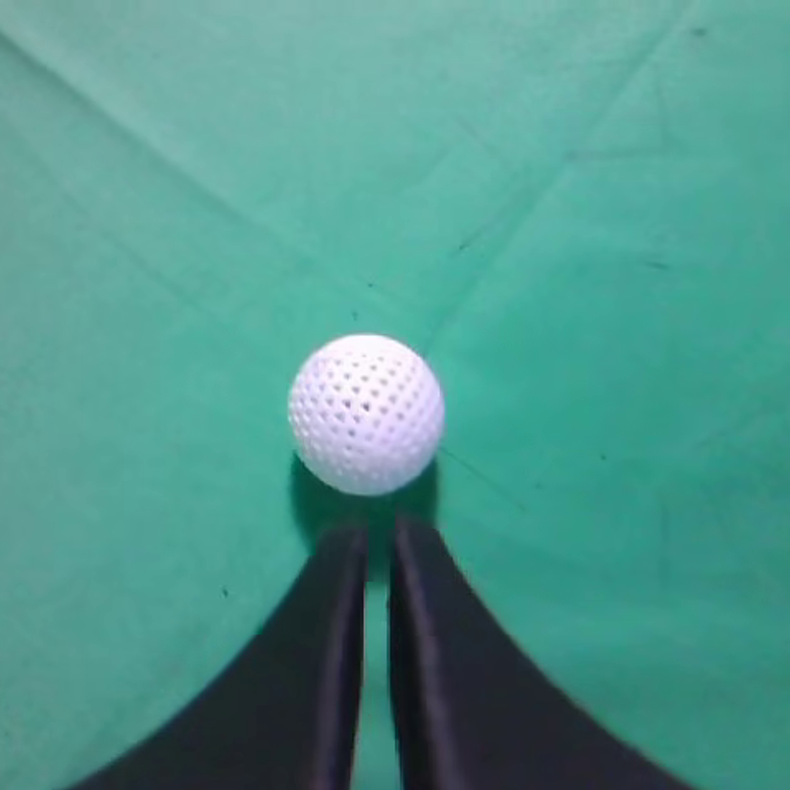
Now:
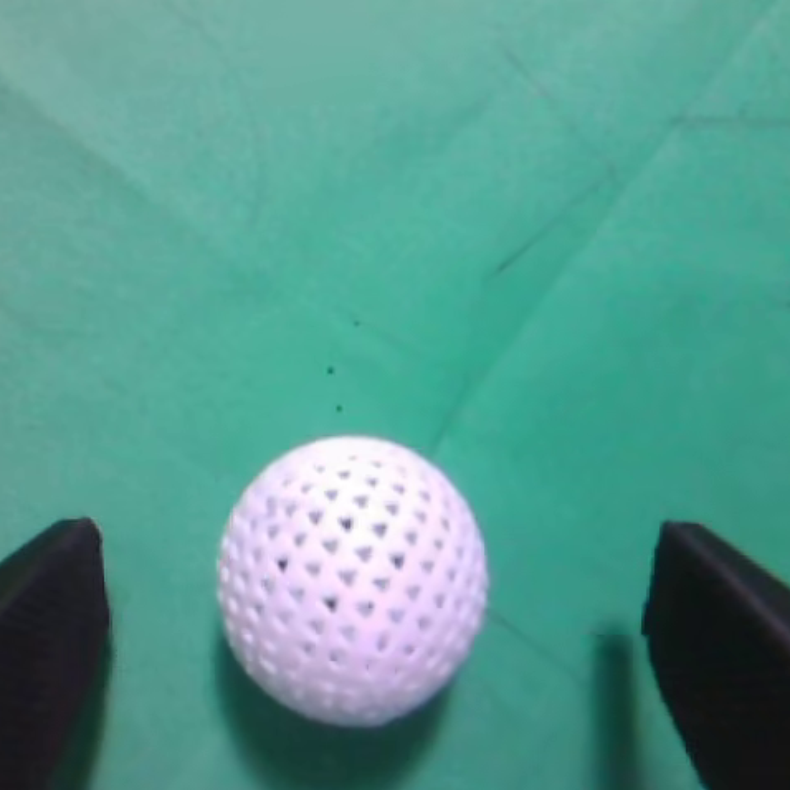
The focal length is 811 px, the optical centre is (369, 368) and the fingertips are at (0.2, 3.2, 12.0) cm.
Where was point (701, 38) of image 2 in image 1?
[584, 104]
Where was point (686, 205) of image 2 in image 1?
[580, 207]
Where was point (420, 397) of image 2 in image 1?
[413, 329]
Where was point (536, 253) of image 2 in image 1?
[483, 239]
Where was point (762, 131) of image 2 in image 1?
[627, 159]
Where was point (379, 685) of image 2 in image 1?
[382, 464]
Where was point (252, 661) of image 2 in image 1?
[308, 450]
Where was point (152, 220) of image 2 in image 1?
[245, 228]
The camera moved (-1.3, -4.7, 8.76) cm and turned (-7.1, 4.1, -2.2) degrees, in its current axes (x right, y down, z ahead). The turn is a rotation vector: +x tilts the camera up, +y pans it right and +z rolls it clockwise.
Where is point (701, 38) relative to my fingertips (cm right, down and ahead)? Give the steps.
Same point in image 1: (584, 104)
Lens distortion: small
With the camera's turn undone = (584, 104) rotated by (7.1, -4.1, 2.2) degrees = (544, 1)
Disparity in x = 544 − 701 = -157 px
Pixels from centre = 544 − 369 = 175 px
Depth = (focal length × move right − pixels from centre × move ahead) / disparity = (811 × (-1.3) − 175 × 8.76) / (-157) = (-1054.3 − 1533) / (-157) = -2587.3 / (-157) = 16.5 cm
Right of the camera = (x − centre x) × depth / focal length = (701 − 369) × 16.5 / 811 = 6.8 cm
Down from the camera = (y − centre y) × depth / focal length = (38 − 368) × 16.5 / 811 = -6.7 cm
From the fingertips = (right, down, depth) − fingertips = (6.8, -6.7, 16.5) − (0.2, 3.2, 12.0) = (6.6, -9.9, 4.5) cm
Between the fingers? no
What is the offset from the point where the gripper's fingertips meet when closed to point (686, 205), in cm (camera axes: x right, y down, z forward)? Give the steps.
Same point in image 1: (580, 207)
Lens distortion: small
With the camera's turn undone = (580, 207) rotated by (7.1, -4.1, 2.2) degrees = (533, 110)
Disparity in x = 533 − 686 = -153 px
Pixels from centre = 533 − 369 = 164 px
Depth = (focal length × move right − pixels from centre × move ahead) / disparity = (811 × (-1.3) − 164 × 8.76) / (-153) = (-1054.3 − 1436.64) / (-153) = -2490.94 / (-153) = 16.3 cm
Right of the camera = (x − centre x) × depth / focal length = (686 − 369) × 16.3 / 811 = 6.4 cm
Down from the camera = (y − centre y) × depth / focal length = (205 − 368) × 16.3 / 811 = -3.3 cm
From the fingertips = (right, down, depth) − fingertips = (6.4, -3.3, 16.3) − (0.2, 3.2, 12.0) = (6.2, -6.5, 4.3) cm
Between the fingers? no
